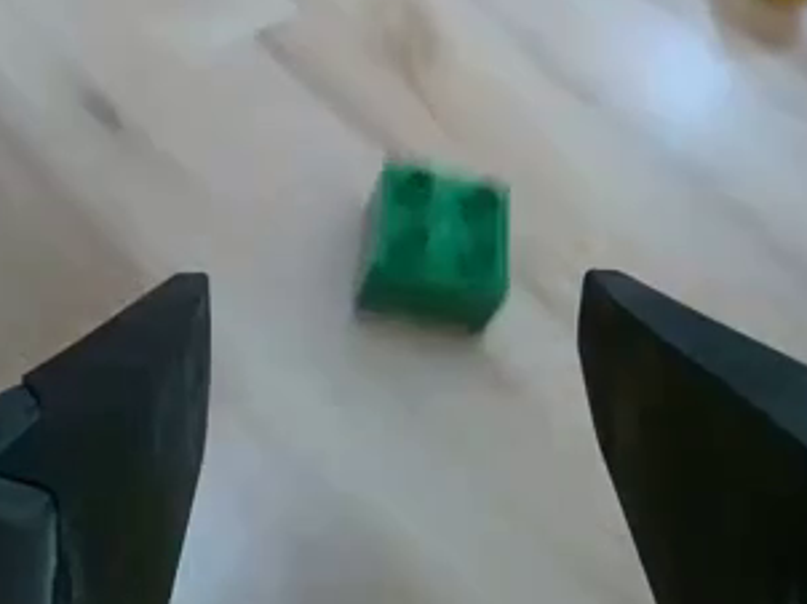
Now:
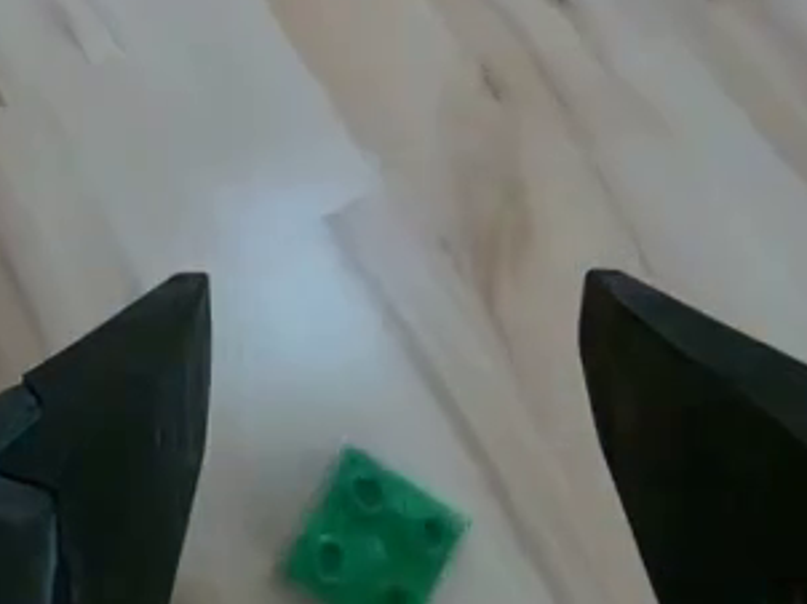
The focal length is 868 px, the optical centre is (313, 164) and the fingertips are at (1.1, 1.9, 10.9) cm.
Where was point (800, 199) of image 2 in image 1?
[642, 8]
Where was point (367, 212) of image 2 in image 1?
[294, 31]
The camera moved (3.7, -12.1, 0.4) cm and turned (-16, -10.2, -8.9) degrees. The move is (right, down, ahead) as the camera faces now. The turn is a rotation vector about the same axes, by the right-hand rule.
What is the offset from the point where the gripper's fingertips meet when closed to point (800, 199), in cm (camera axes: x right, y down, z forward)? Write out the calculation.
In image 1: (642, 8)
Lens distortion: small
Without the rotation = (642, 8) rotated by (16, 10.2, 8.9) degrees = (922, -213)
Parallax in y = -213 - 199 = -412 px
Pixels from centre = -213 - 164 = -377 px
Depth = (focal length × move down - pixels from centre × move ahead) / parallax = (868 × (-12.1) - (-377) × 0.4) / (-412) = (-10502.8 - (-150.8)) / (-412) = -10352 / (-412) = 25.1 cm
Right of the camera = (x - centre x) × depth / focal length = (800 - 313) × 25.1 / 868 = 14.1 cm
Down from the camera = (y - centre y) × depth / focal length = (199 - 164) × 25.1 / 868 = 1.0 cm
From the fingertips = (right, down, depth) - fingertips = (14.1, 1.0, 25.1) - (1.1, 1.9, 10.9) = (13.0, -0.9, 14.2) cm
Would closing now pinch that exact spot? no
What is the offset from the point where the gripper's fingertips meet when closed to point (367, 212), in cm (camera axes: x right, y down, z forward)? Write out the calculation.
In image 1: (294, 31)
Lens distortion: small
Without the rotation = (294, 31) rotated by (16, 10.2, 8.9) degrees = (499, -228)
Parallax in y = -228 - 212 = -440 px
Pixels from centre = -228 - 164 = -392 px
Depth = (focal length × move down - pixels from centre × move ahead) / parallax = (868 × (-12.1) - (-392) × 0.4) / (-440) = (-10502.8 - (-156.8)) / (-440) = -10346 / (-440) = 23.5 cm
Right of the camera = (x - centre x) × depth / focal length = (367 - 313) × 23.5 / 868 = 1.5 cm
Down from the camera = (y - centre y) × depth / focal length = (212 - 164) × 23.5 / 868 = 1.3 cm
From the fingertips = (right, down, depth) - fingertips = (1.5, 1.3, 23.5) - (1.1, 1.9, 10.9) = (0.4, -0.6, 12.6) cm
Would closing now pinch that exact spot? no
